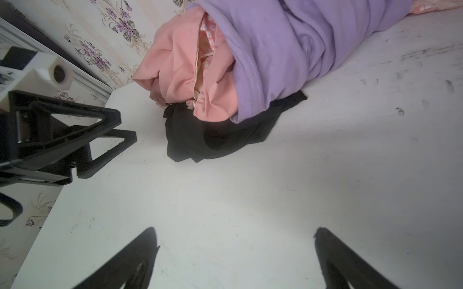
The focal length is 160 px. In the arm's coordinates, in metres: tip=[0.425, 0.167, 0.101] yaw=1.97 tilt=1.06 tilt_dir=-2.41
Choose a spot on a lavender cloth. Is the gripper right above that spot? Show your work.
Lavender cloth: at (291, 40)
Where the gripper would land: (278, 236)
Error right in the picture ≈ 0.056 m
Error up in the picture ≈ 0.160 m
Picture right, in the arm's axes = (cos(yaw), sin(yaw)) = (cos(1.97), sin(1.97)) = (-0.389, 0.921)
Picture up, in the arm's axes = (-sin(yaw), cos(yaw)) = (-0.921, -0.389)
Move = error right × picture right + error up × picture up = 0.056 × (-0.389, 0.921) + 0.160 × (-0.921, -0.389) = (-0.169, -0.011) m
Goal = tip + move = (0.425, 0.167) + (-0.169, -0.011) = (0.256, 0.156) m
Distance to move = √((-0.169)² + (-0.011)²) = 0.169 m
Lined up (within 0.02 m)? 0.169 ≥ 0.02, so no
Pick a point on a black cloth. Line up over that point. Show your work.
Black cloth: at (198, 140)
Where the gripper would land: (278, 236)
Error right in the picture ≈ -0.070 m
Error up in the picture ≈ 0.098 m
Picture right, in the arm's axes = (cos(yaw), sin(yaw)) = (cos(1.97), sin(1.97)) = (-0.389, 0.921)
Picture up, in the arm's axes = (-sin(yaw), cos(yaw)) = (-0.921, -0.389)
Move = error right × picture right + error up × picture up = -0.070 × (-0.389, 0.921) + 0.098 × (-0.921, -0.389) = (-0.063, -0.103) m
Goal = tip + move = (0.425, 0.167) + (-0.063, -0.103) = (0.362, 0.064) m
Distance to move = √((-0.063)² + (-0.103)²) = 0.121 m
Lined up before the move (within 0.02 m)? 0.121 ≥ 0.02, so no
